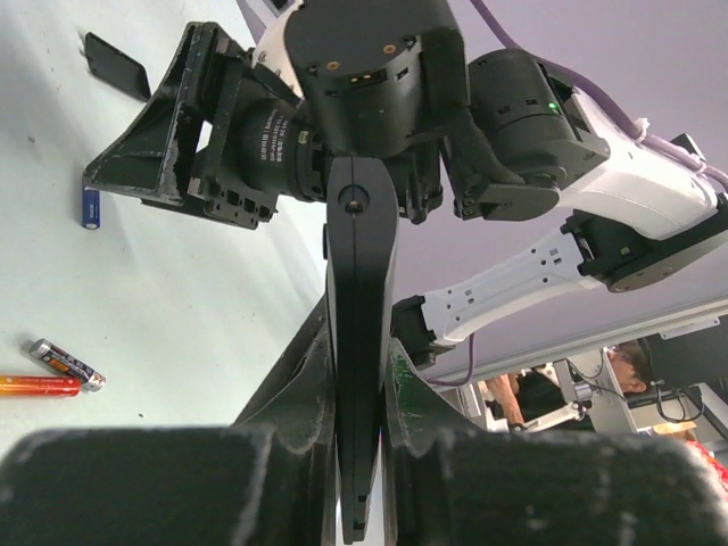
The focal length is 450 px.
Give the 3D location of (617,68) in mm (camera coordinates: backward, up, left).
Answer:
(-717, 339, -406)

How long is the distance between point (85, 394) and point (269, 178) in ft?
0.542

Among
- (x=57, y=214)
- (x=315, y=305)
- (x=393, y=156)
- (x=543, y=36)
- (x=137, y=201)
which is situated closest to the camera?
(x=393, y=156)

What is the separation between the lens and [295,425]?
81 millimetres

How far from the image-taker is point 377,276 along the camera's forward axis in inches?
2.99

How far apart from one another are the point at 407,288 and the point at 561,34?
51.8 centimetres

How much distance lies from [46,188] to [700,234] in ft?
1.567

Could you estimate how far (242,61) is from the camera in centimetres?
24.3

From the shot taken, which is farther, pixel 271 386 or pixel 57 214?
pixel 271 386

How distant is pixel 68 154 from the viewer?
0.303 metres

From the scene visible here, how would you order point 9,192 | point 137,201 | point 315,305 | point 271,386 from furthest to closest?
point 315,305, point 271,386, point 137,201, point 9,192

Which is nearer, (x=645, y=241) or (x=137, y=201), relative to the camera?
(x=137, y=201)

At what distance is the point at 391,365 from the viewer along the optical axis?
11.2cm

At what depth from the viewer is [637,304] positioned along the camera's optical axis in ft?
2.771

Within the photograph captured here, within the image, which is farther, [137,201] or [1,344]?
[137,201]

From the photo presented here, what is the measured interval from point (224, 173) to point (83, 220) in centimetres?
11.7

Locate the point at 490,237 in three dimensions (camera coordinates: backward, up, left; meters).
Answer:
(-0.854, 0.076, -0.236)

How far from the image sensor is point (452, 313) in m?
0.522

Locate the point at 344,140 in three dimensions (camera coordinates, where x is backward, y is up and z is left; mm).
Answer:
(-203, 62, 11)

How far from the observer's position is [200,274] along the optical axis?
395 millimetres

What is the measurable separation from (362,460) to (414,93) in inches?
5.92

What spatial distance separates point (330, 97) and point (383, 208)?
0.115 meters

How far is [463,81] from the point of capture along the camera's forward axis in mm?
194
